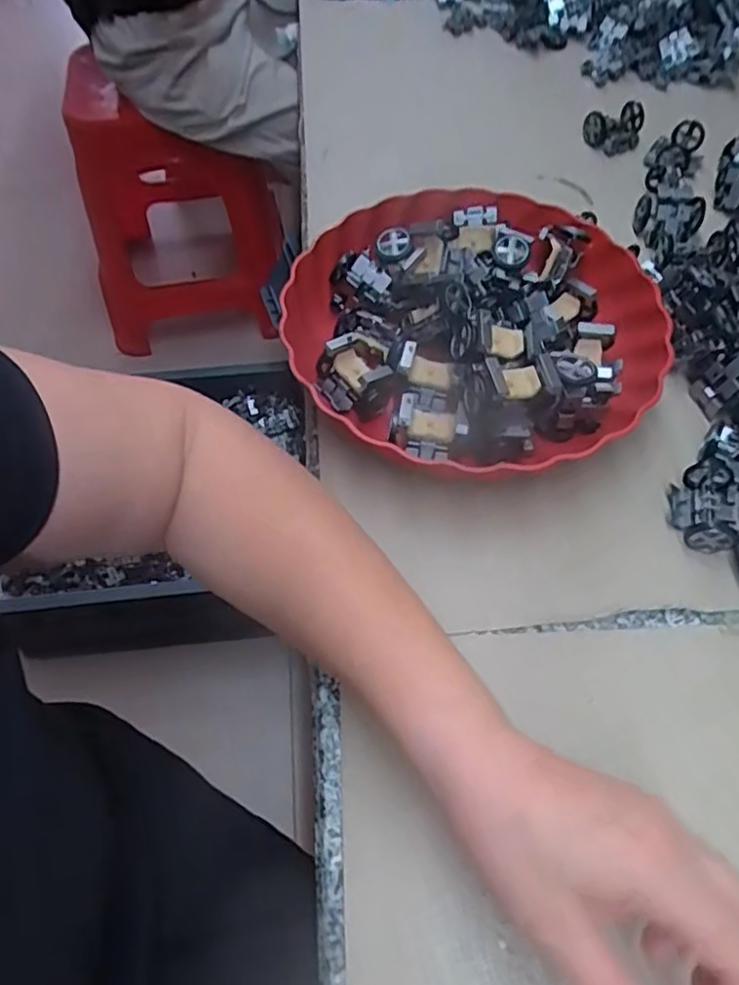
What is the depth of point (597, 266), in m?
0.405
